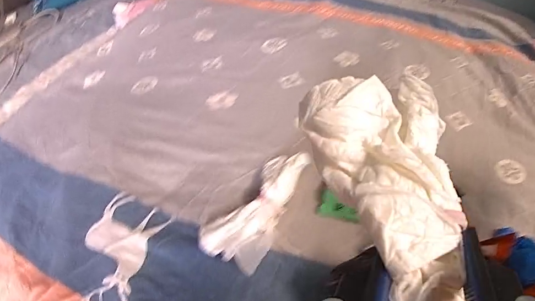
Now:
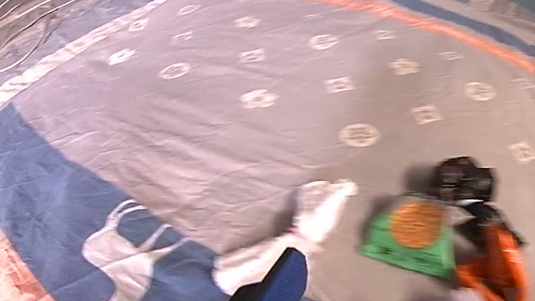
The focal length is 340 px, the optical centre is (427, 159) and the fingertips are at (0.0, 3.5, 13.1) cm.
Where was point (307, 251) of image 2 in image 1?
[271, 212]
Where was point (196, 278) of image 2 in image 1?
[184, 247]
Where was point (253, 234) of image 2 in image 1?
[228, 206]
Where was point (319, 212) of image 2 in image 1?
[279, 180]
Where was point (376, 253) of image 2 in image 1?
[331, 211]
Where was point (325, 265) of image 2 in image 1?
[289, 224]
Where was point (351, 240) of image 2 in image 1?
[311, 202]
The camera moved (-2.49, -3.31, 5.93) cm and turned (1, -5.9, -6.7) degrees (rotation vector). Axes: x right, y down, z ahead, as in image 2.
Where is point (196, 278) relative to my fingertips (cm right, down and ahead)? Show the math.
In image 1: (184, 247)
Lens distortion: too large to triangulate
Depth ≈ 21.0 cm
Right of the camera ≈ -18.2 cm
Down from the camera ≈ 9.4 cm
Offset = (right, down, depth) - fingertips = (-18.2, 9.4, 21.0) - (0.0, 3.5, 13.1) = (-18.2, 5.9, 7.9) cm
Would closing now pinch that exact spot? no
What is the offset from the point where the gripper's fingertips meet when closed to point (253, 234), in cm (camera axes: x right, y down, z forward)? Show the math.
In image 1: (228, 206)
Lens distortion: too large to triangulate
Depth ≈ 26.6 cm
Right of the camera ≈ -15.3 cm
Down from the camera ≈ 6.6 cm
Offset = (right, down, depth) - fingertips = (-15.3, 6.6, 26.6) - (0.0, 3.5, 13.1) = (-15.3, 3.1, 13.5) cm
Would closing now pinch that exact spot? no
